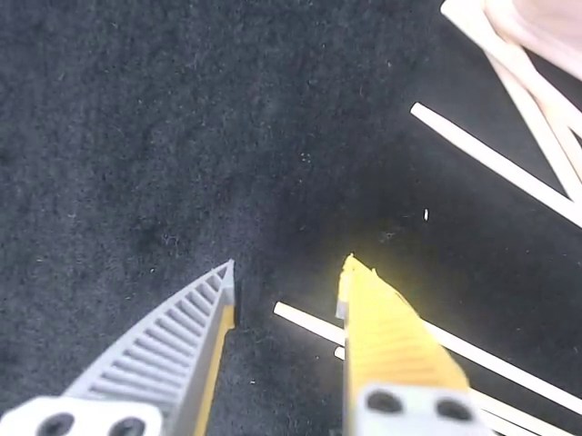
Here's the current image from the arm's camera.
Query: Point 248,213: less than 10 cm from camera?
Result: No.
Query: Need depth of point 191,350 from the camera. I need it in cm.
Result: 9.1 cm.
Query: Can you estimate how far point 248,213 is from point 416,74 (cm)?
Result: 8.0 cm.
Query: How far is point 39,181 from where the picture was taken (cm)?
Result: 15.1 cm.
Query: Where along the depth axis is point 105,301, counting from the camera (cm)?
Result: 15.9 cm.
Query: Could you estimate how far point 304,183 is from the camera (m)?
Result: 0.155 m.
